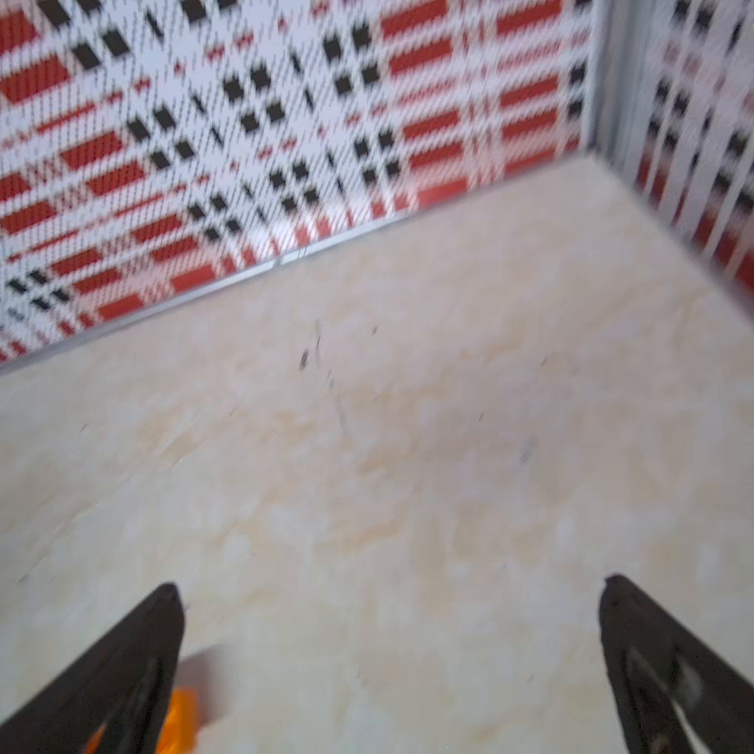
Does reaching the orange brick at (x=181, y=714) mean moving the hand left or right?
The answer is left.
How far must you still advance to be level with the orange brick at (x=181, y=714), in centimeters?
Around 9.2 cm to go.
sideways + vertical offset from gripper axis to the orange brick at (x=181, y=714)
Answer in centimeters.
Go 13.4 cm to the left and 22.8 cm down.
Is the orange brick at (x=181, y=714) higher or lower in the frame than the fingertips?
The orange brick at (x=181, y=714) is lower in the frame.
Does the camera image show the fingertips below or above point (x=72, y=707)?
The fingertips appear above point (x=72, y=707) in the camera image.
